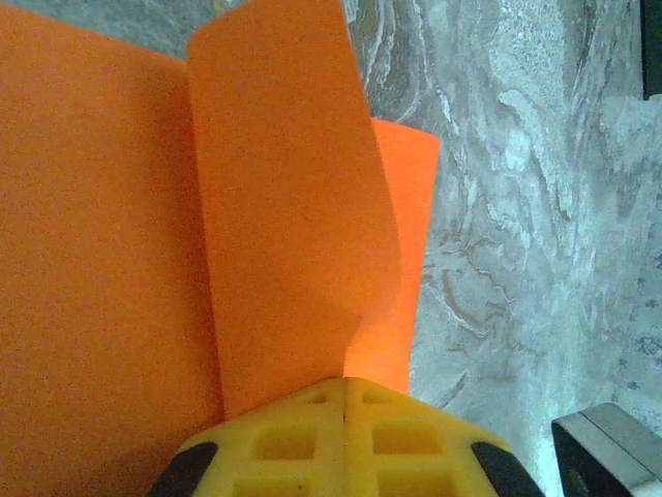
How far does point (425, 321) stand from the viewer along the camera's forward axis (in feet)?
0.40

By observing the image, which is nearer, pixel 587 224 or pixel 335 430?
pixel 335 430

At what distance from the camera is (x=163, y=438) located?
65mm

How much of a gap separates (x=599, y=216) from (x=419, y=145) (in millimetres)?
234

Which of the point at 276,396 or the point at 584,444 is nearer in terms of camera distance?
the point at 276,396

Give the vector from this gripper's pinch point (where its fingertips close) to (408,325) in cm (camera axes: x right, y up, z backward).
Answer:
(1.8, 1.4, -1.8)

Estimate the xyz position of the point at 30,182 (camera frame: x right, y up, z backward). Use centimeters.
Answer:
(-3.5, 0.8, -4.6)

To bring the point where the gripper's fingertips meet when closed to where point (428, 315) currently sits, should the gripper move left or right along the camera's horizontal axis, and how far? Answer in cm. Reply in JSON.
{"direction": "right", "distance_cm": 2.7}

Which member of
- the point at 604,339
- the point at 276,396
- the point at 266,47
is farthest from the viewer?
the point at 604,339

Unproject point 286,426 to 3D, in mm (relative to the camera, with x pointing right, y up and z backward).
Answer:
(-9, -31, -70)

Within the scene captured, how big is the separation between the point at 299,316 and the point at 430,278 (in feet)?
0.19

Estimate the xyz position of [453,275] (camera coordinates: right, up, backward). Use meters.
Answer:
(0.038, -0.009, -0.130)

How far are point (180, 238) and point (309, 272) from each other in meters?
0.02

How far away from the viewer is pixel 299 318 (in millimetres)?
73

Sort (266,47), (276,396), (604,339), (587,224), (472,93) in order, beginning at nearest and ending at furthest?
(266,47)
(276,396)
(472,93)
(587,224)
(604,339)

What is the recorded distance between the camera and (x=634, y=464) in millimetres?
121

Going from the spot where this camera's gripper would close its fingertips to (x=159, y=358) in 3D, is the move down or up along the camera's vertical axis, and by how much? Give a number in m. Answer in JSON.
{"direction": "up", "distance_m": 0.018}

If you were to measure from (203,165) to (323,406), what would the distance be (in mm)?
48

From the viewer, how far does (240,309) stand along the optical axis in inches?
2.65

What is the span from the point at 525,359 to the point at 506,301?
0.183 feet

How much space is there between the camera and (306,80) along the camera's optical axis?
0.177ft

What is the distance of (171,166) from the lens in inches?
2.25

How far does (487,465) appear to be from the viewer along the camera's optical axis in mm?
57

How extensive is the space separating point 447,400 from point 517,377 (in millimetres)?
76

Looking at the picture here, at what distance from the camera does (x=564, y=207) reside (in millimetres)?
207

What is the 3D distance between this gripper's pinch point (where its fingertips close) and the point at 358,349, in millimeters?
12

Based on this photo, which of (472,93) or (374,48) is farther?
(472,93)
